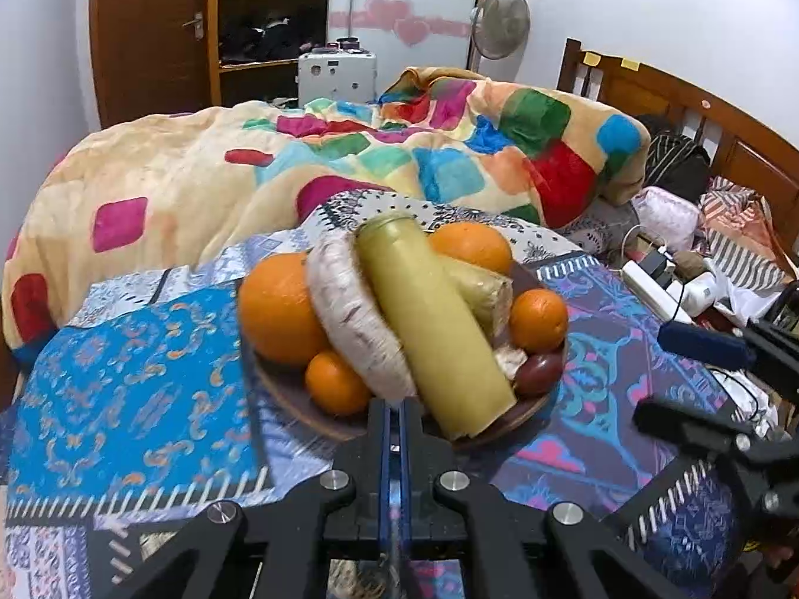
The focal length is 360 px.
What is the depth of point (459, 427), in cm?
14.1
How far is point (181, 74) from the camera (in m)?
1.657
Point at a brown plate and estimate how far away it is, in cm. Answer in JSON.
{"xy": [282, 382], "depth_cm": 18.0}
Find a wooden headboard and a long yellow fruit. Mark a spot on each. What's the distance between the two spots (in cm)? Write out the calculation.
Wooden headboard: pixel (584, 70), depth ≈ 117.3 cm
Long yellow fruit: pixel (459, 379), depth ≈ 14.3 cm
Difference in the image plane ≈ 137.6 cm
Depth difference = 117.3 - 14.3 = 103.0 cm
Distance = √(difference in the image plane² + depth difference²) = √(137.6² + 103.0²) = 171.9 cm
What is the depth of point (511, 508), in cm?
7.0
